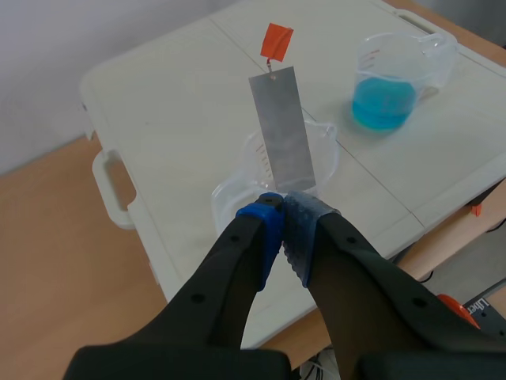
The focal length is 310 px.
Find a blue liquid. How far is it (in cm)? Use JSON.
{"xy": [383, 103], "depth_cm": 36.0}
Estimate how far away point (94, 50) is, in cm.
65.9
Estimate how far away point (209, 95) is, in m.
0.475
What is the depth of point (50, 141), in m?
0.745
